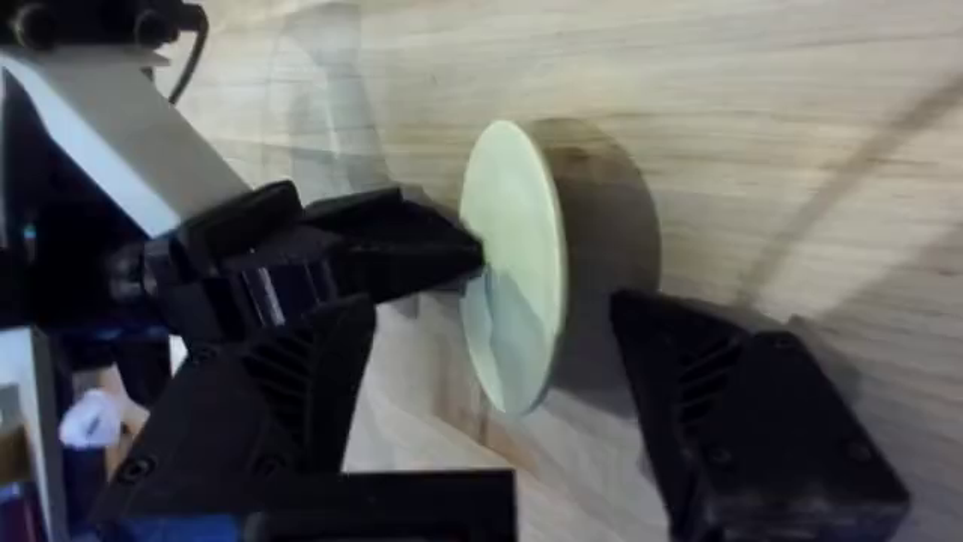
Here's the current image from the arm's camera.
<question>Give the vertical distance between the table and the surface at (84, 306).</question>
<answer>Approx. 14 cm</answer>
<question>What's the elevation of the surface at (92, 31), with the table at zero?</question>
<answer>Approx. 13 cm</answer>
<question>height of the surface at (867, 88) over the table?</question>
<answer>Approx. 0 cm</answer>
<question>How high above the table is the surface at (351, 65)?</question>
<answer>Approx. 0 cm</answer>
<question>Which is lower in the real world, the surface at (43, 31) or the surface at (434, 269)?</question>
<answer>The surface at (434, 269)</answer>
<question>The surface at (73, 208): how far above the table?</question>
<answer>Approx. 14 cm</answer>
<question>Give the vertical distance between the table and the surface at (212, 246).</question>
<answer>Approx. 11 cm</answer>
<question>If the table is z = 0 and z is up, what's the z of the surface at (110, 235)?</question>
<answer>Approx. 13 cm</answer>
